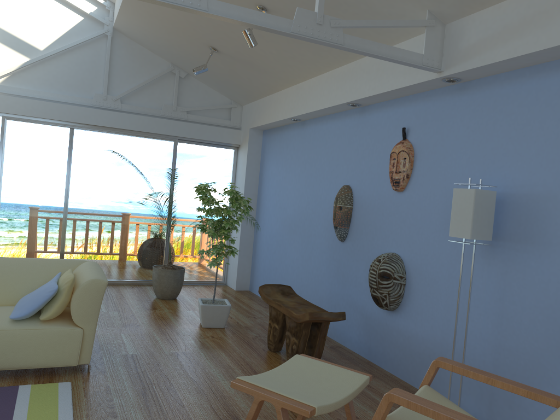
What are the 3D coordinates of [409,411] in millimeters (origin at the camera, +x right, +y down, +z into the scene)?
(545, 846, 2036)

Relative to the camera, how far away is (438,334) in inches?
133

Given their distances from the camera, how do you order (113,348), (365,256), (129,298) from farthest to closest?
(129,298), (365,256), (113,348)

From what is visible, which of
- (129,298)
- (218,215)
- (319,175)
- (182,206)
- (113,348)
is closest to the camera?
(113,348)

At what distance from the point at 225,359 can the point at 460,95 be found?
2.62m

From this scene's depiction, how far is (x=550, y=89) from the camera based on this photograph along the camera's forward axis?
273 centimetres

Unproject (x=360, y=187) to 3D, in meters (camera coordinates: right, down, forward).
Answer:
(0.73, -0.20, 4.38)

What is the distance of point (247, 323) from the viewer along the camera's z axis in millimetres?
4934

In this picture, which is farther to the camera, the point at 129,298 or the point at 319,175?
the point at 129,298

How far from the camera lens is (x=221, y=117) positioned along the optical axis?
22.2 ft

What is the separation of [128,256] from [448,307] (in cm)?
435

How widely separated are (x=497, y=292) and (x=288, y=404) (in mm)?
1599

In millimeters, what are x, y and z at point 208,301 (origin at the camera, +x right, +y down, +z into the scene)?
(-709, 905, 4818)

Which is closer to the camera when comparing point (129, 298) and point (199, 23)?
point (199, 23)

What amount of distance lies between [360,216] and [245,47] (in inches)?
83.2

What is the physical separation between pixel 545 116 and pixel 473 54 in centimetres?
59

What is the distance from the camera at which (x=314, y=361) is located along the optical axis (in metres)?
2.64

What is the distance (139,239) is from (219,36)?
2851 mm

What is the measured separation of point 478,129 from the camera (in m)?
3.19

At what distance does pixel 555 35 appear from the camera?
2507 mm

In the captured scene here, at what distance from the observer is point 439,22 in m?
3.23

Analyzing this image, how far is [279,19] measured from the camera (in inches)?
109

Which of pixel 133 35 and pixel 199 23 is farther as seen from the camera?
pixel 133 35
